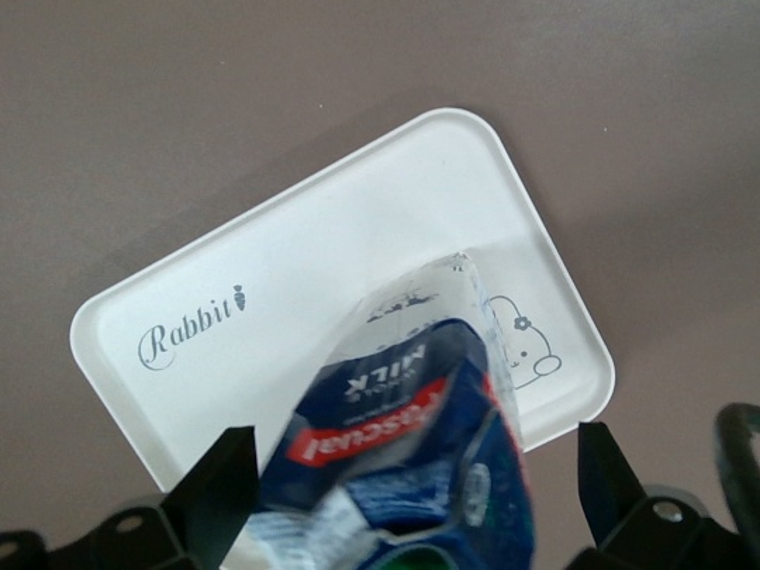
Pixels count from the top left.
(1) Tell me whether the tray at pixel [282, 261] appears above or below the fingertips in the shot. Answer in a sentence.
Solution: In the shot, the tray at pixel [282, 261] is above the fingertips.
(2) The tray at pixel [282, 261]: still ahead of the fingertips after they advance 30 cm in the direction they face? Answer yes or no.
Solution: No
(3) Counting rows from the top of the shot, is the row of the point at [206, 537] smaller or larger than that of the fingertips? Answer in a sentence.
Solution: The row number is larger for the point at [206, 537].
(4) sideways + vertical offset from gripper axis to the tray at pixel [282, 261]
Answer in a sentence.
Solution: Correction is 9.4 cm left and 2.3 cm up.
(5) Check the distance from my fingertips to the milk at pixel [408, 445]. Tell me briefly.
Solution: Estimated at 3.4 cm.
